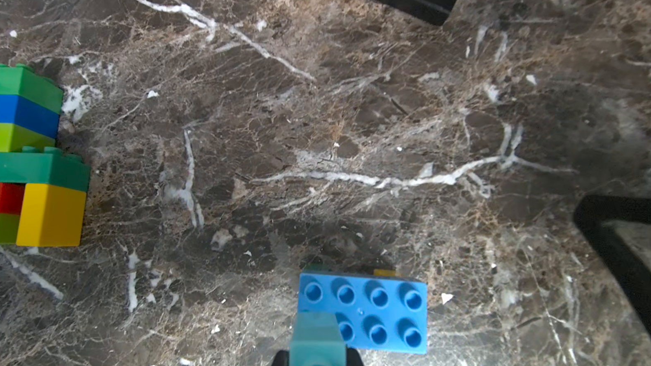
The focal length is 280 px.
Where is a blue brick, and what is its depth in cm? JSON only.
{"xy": [379, 306], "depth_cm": 13.2}
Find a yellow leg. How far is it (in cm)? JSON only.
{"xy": [52, 208], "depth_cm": 18.6}
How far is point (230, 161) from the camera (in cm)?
21.0
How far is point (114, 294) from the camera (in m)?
0.202
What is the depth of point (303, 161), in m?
0.207
